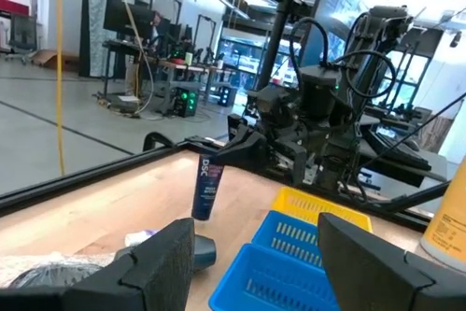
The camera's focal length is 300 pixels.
How far forward of the tool tip is the yellow tray at column 300, row 204, along the tool axis (centimetres)? A rough figure will do. -> approximately 38cm
In order to align with the yellow tray at column 300, row 204, should the arm translate left or right? -> right
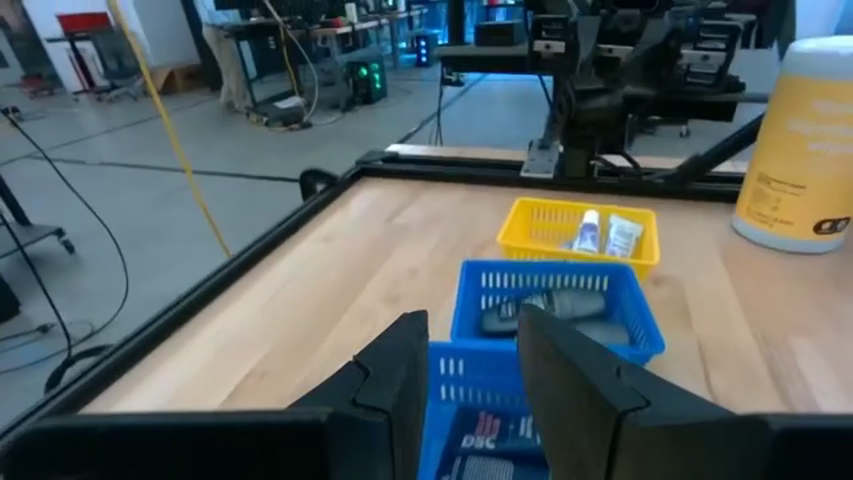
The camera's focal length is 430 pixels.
How far forward of the tool tip is the small white tube at column 627, row 231, along the tool axis (centimetres)? A rough figure will do. -> approximately 35cm
In order to align with the blue bin at column 496, row 280, should the arm translate left or right? -> right
